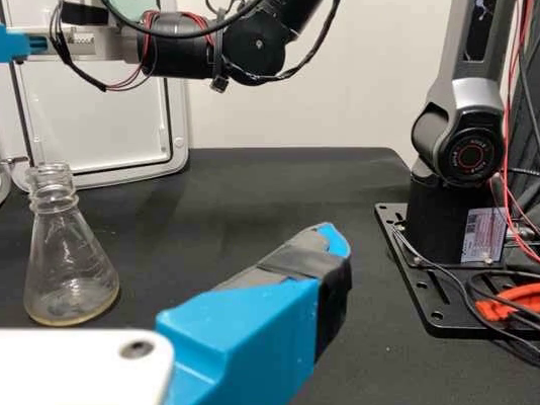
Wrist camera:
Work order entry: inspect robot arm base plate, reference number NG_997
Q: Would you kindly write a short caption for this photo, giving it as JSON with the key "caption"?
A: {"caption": "A robot's wrist view of a glass flask on a dark table, with robotic arms nearby"}
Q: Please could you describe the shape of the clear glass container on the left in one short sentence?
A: It is cone-shaped, with a wide flat base and a narrow neck.
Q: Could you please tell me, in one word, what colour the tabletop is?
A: Black
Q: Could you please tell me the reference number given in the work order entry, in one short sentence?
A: The reference number is NG_997.
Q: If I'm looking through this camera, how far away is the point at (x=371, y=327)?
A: About 38.7 centimeters
